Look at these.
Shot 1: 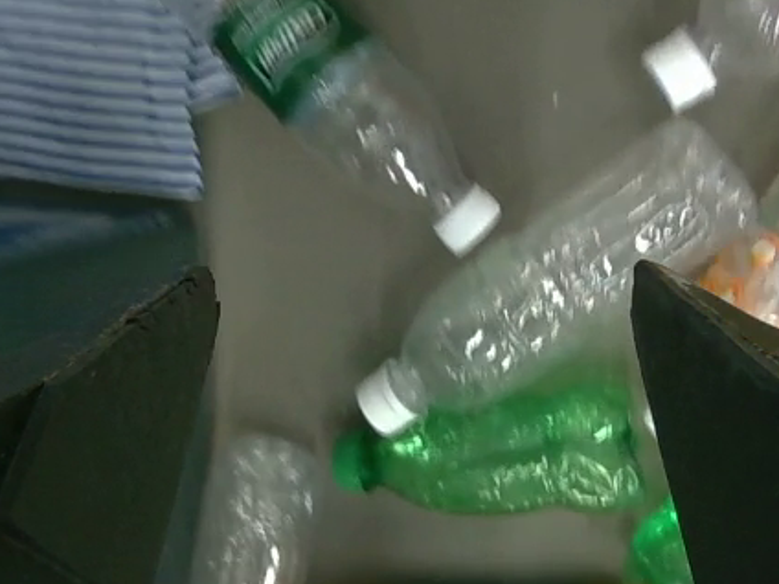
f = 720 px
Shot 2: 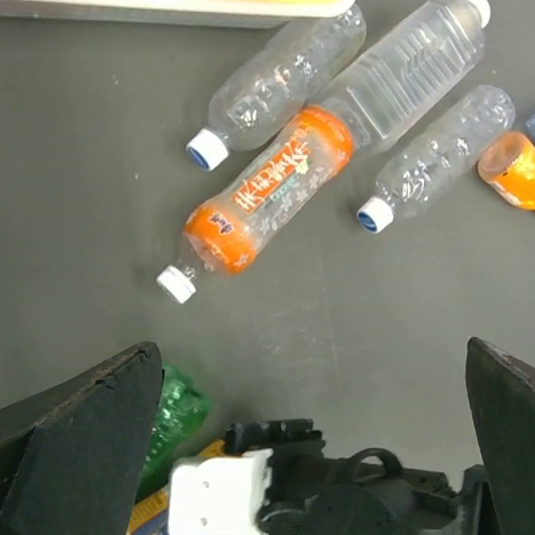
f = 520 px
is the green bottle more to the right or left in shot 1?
right

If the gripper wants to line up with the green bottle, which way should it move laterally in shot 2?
left

